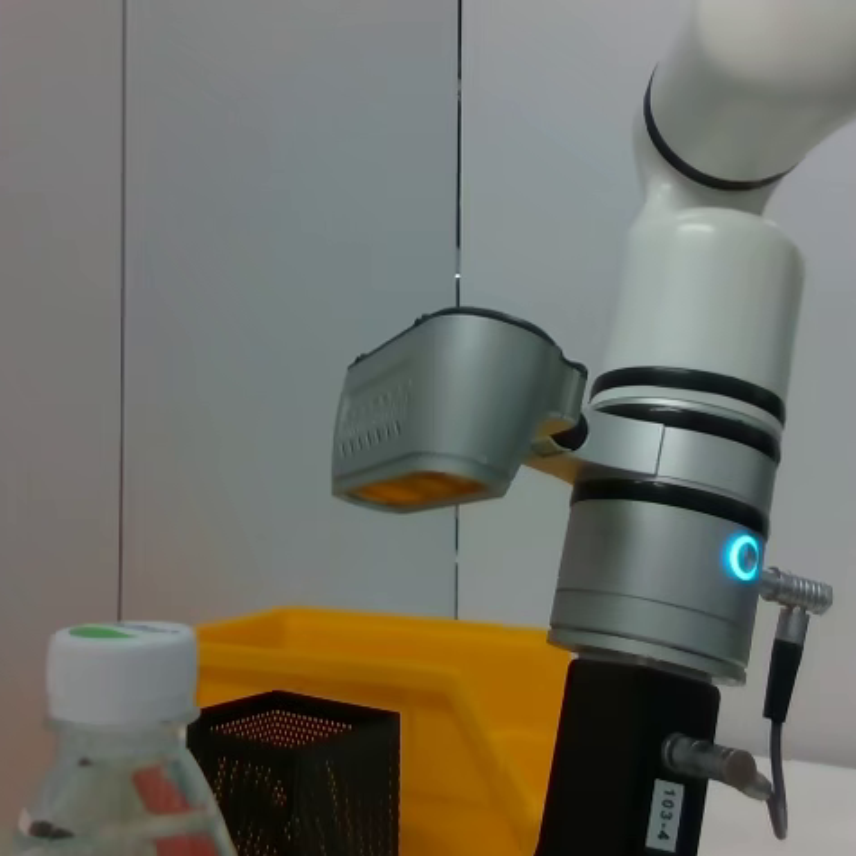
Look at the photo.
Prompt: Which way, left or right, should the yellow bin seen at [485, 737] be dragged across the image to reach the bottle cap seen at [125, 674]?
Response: left

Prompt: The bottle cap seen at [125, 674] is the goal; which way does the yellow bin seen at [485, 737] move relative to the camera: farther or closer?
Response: closer

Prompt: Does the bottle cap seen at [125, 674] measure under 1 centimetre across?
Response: no

